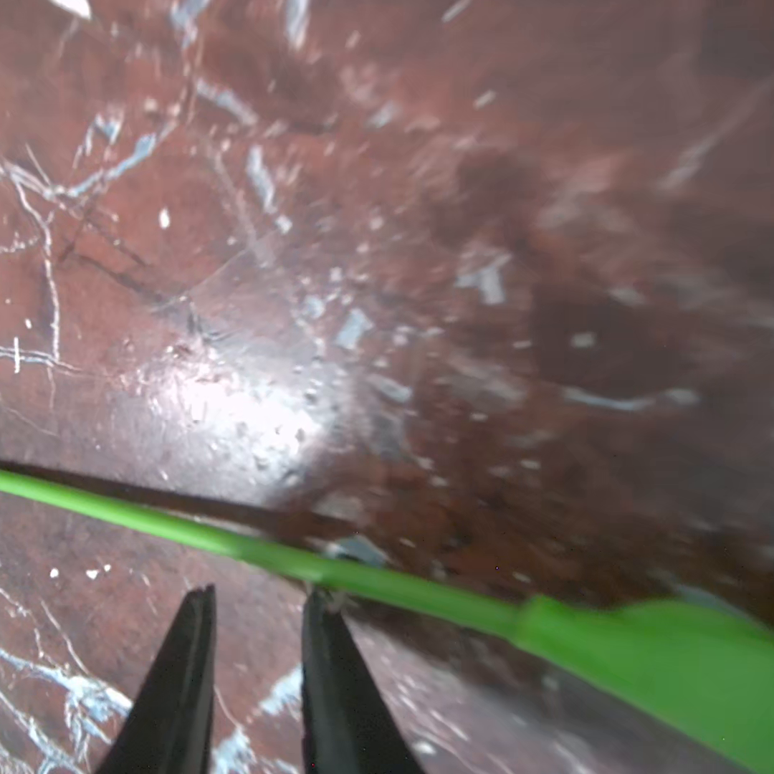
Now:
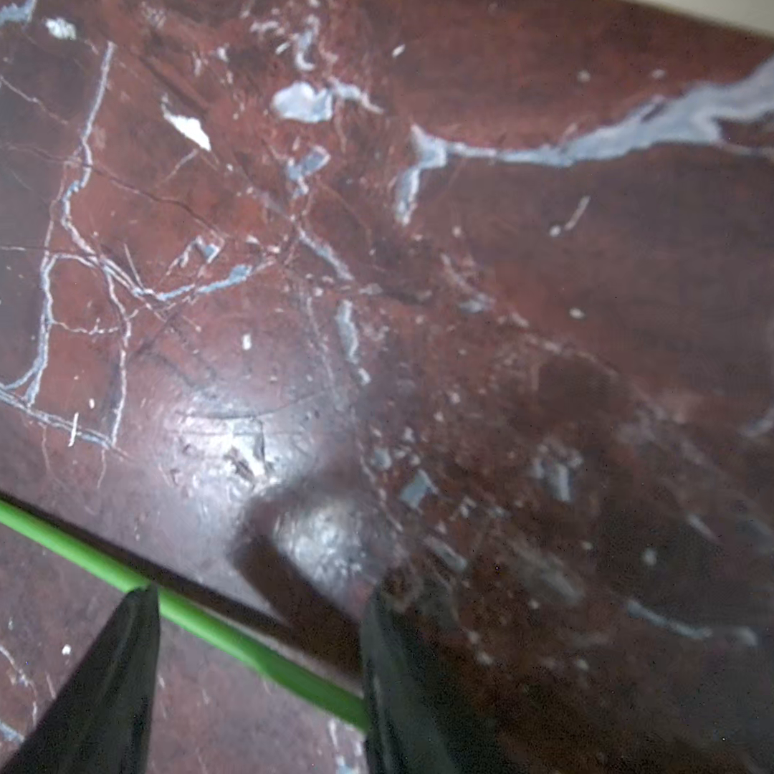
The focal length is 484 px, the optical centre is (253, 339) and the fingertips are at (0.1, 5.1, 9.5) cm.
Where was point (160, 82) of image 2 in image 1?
out of view
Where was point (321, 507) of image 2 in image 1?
[264, 371]
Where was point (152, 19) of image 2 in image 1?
out of view
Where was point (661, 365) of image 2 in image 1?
[573, 134]
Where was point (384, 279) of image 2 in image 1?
[288, 113]
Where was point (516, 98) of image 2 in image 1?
out of view
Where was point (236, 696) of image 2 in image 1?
[216, 576]
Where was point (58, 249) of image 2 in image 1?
out of view
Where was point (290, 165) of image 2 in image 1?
[174, 10]
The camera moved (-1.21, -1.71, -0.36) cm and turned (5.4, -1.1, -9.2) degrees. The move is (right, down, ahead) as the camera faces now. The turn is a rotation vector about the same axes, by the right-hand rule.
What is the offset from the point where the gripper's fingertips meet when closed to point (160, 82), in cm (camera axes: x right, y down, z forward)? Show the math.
In image 1: out of view, so can't triangulate
Depth ≈ 11.4 cm
Right of the camera ≈ -2.2 cm
Down from the camera ≈ -5.6 cm
Offset = (right, down, depth) − fingertips = (-2.2, -5.6, 11.4) − (0.1, 5.1, 9.5) = (-2.3, -10.7, 1.9) cm
Between the fingers? no
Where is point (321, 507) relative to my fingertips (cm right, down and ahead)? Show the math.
In image 1: (264, 371)
Lens distortion: small, but non-square pixels can throw off triangulation
Depth ≈ 10.2 cm
Right of the camera ≈ 1.4 cm
Down from the camera ≈ 3.3 cm
Offset = (right, down, depth) − fingertips = (1.4, 3.3, 10.2) − (0.1, 5.1, 9.5) = (1.3, -1.8, 0.7) cm
Between the fingers? maybe
